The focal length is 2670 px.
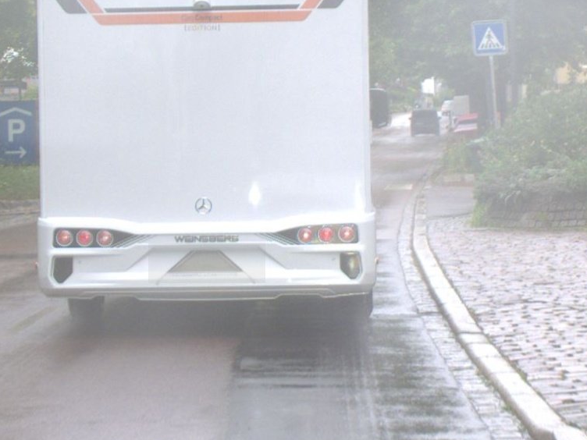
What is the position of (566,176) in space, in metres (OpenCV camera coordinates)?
(3.22, -0.51, 31.76)

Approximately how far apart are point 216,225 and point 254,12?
4.55 feet

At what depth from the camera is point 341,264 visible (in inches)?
679

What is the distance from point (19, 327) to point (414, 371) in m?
2.68

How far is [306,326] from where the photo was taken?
56.8 ft

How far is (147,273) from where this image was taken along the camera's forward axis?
1724cm

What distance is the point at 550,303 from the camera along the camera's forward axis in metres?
19.3

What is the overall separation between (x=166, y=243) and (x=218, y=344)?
0.87m

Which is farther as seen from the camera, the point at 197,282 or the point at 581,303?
the point at 581,303

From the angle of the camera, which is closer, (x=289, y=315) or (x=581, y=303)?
(x=289, y=315)

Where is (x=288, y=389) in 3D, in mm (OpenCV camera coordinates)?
(-35, 1082, 17206)

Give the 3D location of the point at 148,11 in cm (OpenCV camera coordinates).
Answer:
(-94, -134, 1725)

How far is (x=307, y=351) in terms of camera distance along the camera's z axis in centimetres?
1718

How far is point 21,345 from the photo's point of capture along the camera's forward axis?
1684cm

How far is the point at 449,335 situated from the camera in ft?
56.3

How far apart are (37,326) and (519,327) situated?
10.5 ft

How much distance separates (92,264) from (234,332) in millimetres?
1016

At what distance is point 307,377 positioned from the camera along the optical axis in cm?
1734

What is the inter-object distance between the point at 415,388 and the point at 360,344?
1.67ft

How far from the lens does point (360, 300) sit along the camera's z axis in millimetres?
17223
